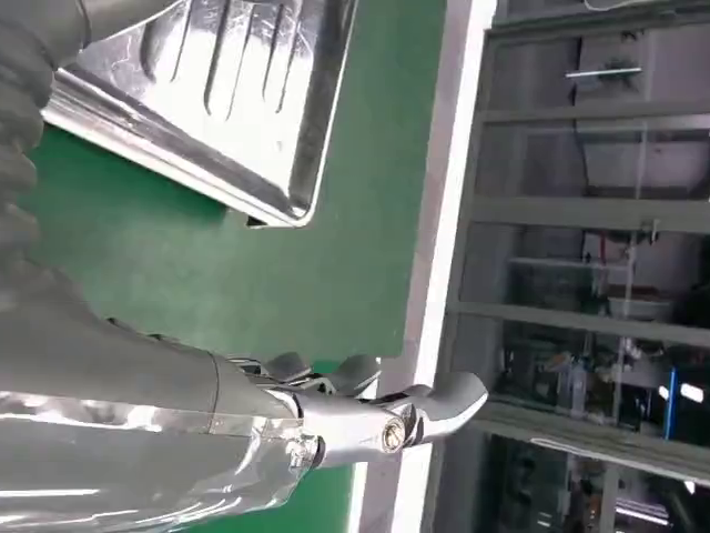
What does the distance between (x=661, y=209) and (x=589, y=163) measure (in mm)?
478

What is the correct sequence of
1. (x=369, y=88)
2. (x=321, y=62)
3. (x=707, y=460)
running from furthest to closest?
1. (x=707, y=460)
2. (x=369, y=88)
3. (x=321, y=62)

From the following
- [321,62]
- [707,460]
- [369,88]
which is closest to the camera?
[321,62]

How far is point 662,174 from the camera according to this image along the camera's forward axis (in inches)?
100.24

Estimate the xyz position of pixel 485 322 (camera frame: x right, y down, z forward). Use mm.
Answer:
(766, 329, 2810)

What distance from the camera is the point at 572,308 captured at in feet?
8.743

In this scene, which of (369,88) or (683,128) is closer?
(369,88)

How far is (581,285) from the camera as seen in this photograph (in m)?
2.654

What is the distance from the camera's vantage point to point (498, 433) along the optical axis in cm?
257.4

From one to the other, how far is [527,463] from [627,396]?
2.121ft

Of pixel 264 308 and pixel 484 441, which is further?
pixel 484 441

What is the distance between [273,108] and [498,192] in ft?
9.034

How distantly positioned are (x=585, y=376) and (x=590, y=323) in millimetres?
309

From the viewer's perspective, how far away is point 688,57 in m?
2.473

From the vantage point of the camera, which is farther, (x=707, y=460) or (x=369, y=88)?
(x=707, y=460)

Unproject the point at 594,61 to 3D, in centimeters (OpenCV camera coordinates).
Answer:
(135.6, -116.2, 269.3)

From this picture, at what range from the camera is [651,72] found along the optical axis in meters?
2.560

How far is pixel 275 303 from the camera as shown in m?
0.475

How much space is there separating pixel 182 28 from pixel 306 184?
12.9 centimetres

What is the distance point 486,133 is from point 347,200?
260.7 centimetres

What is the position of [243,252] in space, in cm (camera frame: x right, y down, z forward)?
(-9.9, -1.2, 42.9)

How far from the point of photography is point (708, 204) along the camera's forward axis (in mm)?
2322

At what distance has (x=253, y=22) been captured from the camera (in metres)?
0.304
